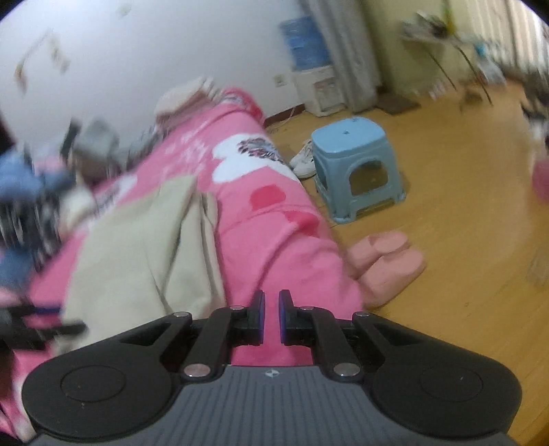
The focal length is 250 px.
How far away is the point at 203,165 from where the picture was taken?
46.0cm

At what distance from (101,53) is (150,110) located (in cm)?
65.4

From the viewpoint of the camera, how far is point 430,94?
4.627 feet

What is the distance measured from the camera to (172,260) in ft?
0.82

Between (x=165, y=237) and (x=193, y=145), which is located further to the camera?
(x=193, y=145)

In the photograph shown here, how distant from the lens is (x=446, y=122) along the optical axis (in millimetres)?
1142

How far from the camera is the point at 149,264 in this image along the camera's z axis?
0.811 ft

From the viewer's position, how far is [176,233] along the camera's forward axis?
266 millimetres

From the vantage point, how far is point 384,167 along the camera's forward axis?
0.82m

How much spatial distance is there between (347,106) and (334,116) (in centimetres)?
13.2

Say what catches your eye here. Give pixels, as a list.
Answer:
- blue stool (357,168)

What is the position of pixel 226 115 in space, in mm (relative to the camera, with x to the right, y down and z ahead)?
(-129, -342, 669)

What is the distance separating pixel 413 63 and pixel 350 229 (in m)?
1.51

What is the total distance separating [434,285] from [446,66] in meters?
1.90

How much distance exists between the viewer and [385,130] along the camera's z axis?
50.56 inches

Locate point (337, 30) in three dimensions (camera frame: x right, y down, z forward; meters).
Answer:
(0.402, -1.261, 1.157)

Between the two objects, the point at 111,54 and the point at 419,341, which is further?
the point at 111,54

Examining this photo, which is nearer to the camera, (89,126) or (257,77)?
(89,126)
